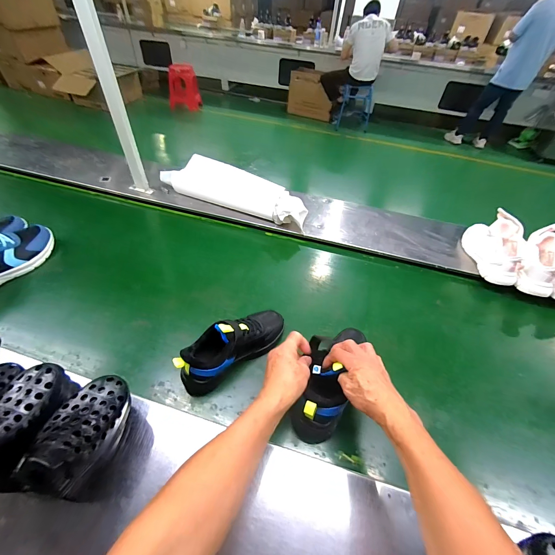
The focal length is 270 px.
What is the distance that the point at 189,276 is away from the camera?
71.2 cm

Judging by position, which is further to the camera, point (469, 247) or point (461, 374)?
point (469, 247)

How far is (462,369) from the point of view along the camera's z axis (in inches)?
23.89

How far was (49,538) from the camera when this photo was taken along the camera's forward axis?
373mm

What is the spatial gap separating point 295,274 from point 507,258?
57.3cm

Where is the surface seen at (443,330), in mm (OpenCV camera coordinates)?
(402, 129, 660)

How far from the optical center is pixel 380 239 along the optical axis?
0.861 metres

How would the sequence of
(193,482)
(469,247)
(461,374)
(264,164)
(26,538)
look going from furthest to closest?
(264,164) → (469,247) → (461,374) → (26,538) → (193,482)

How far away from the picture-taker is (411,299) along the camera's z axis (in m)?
0.729

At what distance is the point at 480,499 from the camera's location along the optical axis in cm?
28.4

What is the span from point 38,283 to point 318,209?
2.688 ft

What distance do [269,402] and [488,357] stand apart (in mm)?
556

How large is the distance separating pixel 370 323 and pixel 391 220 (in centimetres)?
43.4

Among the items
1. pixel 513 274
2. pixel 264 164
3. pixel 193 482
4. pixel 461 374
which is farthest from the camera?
pixel 264 164

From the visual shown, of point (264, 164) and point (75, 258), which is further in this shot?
point (264, 164)

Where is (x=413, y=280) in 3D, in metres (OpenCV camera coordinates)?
(0.388, 0.010, 0.776)

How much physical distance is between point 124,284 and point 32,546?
0.453m

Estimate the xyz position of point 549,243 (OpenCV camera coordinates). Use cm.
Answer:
(72.9, -9.0, 72.9)

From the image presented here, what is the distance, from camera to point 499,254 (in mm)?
750

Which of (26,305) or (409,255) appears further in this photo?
(409,255)

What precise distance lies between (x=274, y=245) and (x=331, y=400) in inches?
19.35

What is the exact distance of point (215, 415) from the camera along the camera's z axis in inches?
19.92

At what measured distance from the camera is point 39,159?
3.139ft
